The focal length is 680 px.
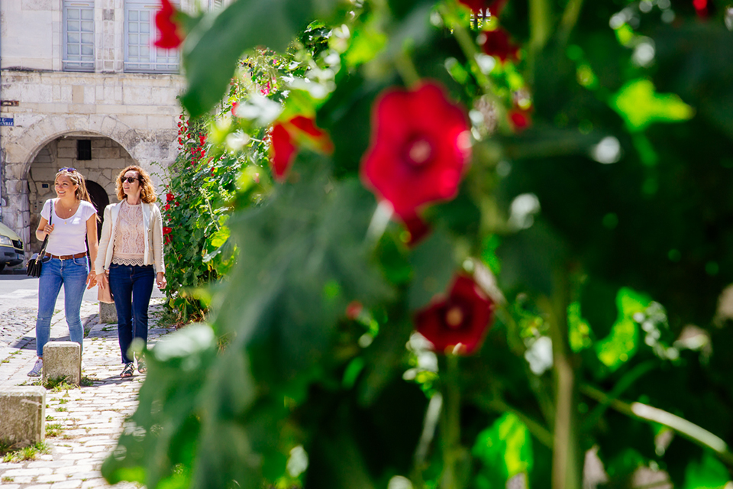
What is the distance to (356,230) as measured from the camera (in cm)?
50

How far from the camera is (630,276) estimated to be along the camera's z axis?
0.55 meters

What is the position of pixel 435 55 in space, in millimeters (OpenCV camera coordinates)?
(63, -173, 627)

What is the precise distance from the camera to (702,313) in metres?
0.60

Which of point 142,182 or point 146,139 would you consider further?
point 146,139

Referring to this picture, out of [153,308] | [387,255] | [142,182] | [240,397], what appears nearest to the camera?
[240,397]

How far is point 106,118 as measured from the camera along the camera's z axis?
17.0m

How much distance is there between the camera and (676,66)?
500 millimetres

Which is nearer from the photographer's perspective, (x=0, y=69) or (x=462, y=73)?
(x=462, y=73)

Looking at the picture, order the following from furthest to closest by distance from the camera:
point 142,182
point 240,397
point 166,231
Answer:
point 166,231, point 142,182, point 240,397

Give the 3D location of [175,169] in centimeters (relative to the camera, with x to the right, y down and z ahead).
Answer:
(-266, -105, 955)

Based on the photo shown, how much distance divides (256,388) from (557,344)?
0.29 meters

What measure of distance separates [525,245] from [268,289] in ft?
0.63

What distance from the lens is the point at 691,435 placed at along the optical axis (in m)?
0.65

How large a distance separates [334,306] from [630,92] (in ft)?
1.09

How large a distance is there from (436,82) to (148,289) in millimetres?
5433

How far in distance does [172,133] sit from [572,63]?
682 inches

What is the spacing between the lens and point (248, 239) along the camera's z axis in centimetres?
63

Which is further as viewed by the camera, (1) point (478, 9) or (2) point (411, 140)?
(1) point (478, 9)

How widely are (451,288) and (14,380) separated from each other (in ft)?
18.4

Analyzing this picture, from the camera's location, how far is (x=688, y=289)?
0.60 m

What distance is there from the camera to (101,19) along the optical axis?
16672mm

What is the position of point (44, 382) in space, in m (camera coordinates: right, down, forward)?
(-2.48, 1.06, 5.26)
